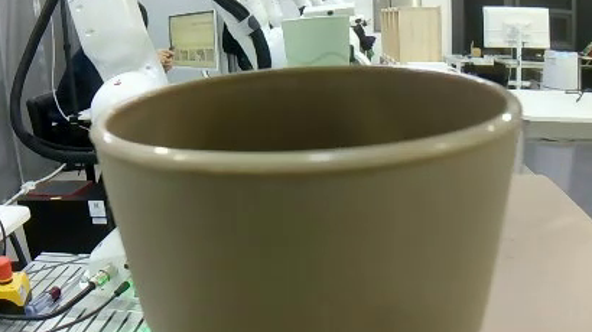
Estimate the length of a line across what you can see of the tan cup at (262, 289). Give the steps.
True size ~ 5.7 cm
Edge pixels: (138, 293), (489, 282)
Size in pixels = sqrt((489 - 138)**2 + (293 - 282)**2) = 351 px
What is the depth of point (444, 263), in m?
0.068
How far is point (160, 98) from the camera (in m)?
0.099
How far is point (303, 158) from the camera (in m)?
0.059
